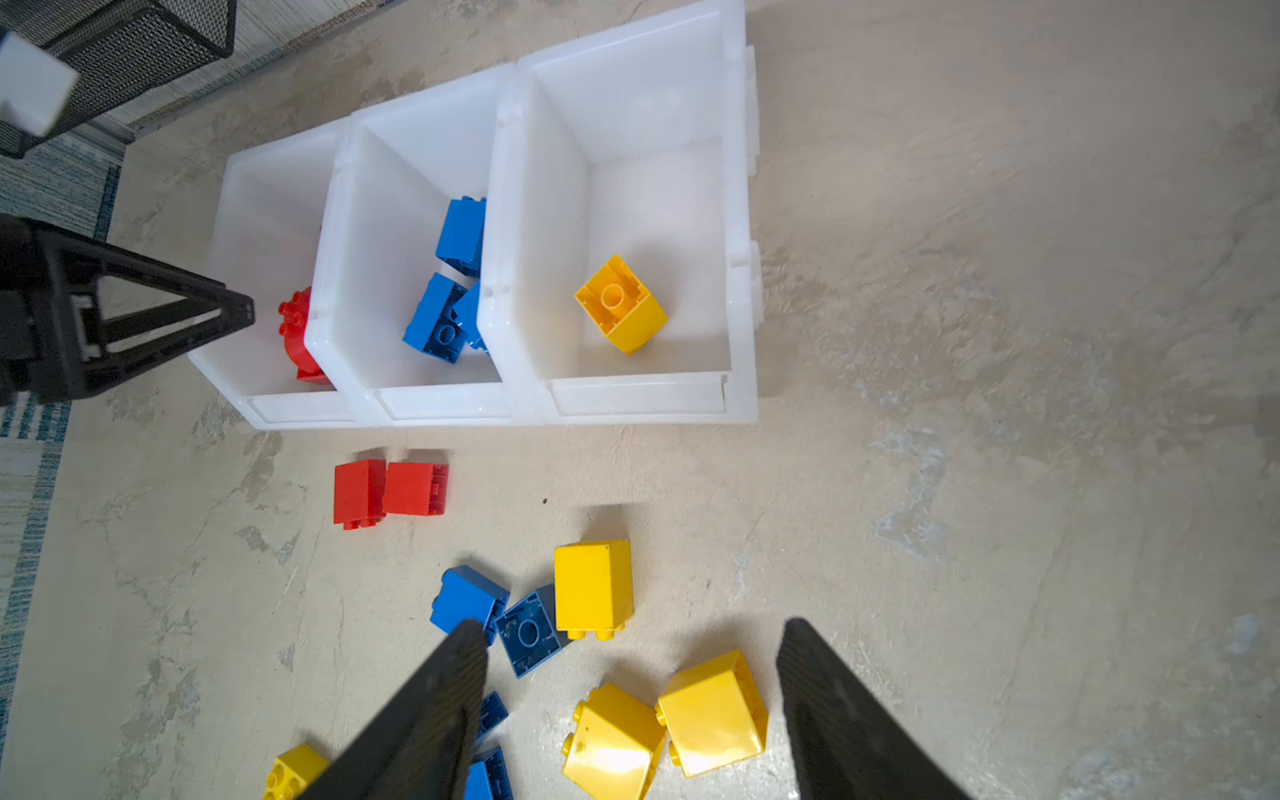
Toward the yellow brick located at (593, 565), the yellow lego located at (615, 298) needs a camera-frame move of 1.1cm left, 13.1cm down and 1.5cm back.
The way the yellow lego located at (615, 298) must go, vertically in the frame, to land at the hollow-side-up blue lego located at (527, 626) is down.
